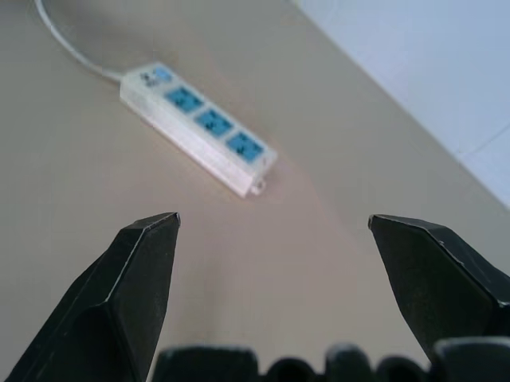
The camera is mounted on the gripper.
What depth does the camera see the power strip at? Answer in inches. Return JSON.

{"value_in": 11.5}

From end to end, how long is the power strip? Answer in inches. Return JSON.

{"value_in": 6.3}

